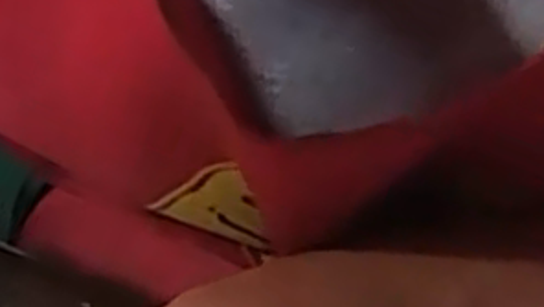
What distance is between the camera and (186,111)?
0.214m

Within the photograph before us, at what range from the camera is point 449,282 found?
195 millimetres

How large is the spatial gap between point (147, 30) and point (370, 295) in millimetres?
60

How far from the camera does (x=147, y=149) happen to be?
0.228 meters

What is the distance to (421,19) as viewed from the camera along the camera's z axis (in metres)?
0.192

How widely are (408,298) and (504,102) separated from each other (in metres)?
0.038

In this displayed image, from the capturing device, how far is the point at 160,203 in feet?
0.792

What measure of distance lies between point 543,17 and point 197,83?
0.204 feet

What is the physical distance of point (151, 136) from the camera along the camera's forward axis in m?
0.224

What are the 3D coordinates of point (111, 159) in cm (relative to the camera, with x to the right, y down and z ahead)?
(-3.2, 0.1, 23.5)

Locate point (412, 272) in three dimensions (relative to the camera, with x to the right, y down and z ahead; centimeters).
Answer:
(2.4, 2.1, 19.9)

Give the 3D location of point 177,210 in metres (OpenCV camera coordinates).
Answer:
(-0.020, 0.012, 0.243)

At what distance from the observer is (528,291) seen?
191 millimetres

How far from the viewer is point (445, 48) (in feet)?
0.627

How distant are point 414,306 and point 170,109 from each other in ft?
0.192

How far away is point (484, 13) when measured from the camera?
18.8 cm
